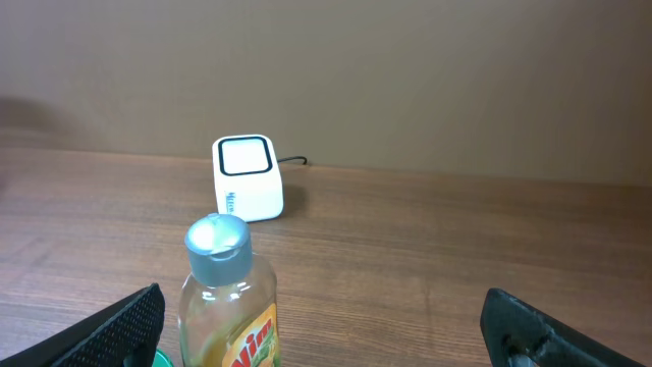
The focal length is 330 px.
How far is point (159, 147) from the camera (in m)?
0.67
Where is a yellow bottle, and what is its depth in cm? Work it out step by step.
Position in the image: (227, 307)
Opposite edges: (182, 290), (275, 290)
Apparent span = 275 - 182 = 93 px
Actual span ≈ 4.9 cm
Distance = focal length · actual span / apparent span = 330 · 4.9 / 93 = 17.4 cm
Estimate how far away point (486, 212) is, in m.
0.49
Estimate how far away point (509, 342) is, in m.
0.08
